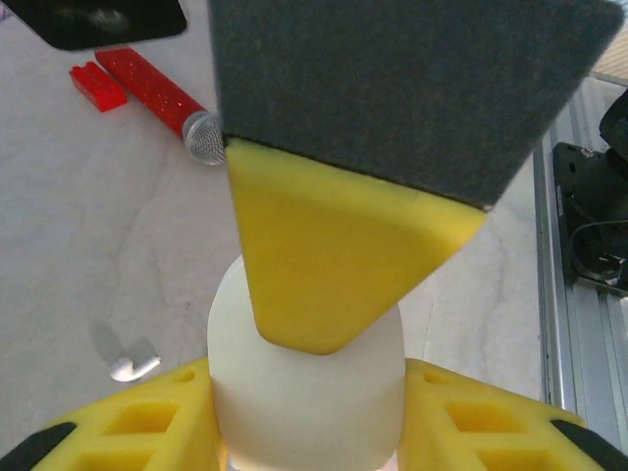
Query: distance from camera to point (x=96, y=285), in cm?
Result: I'd say 30.6 cm.
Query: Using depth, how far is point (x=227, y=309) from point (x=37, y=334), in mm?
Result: Estimated: 279 mm.
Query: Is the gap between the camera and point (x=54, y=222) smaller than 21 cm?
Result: No
